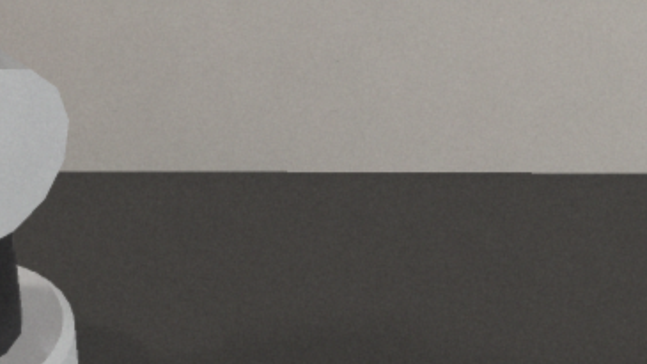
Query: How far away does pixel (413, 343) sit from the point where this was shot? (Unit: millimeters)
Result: 779
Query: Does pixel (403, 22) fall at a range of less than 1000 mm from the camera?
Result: yes
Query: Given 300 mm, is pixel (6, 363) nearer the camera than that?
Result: no
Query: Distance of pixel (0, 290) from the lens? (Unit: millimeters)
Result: 705
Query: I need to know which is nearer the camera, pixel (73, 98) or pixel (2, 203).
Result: pixel (2, 203)
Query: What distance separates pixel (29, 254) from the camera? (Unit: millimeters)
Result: 825
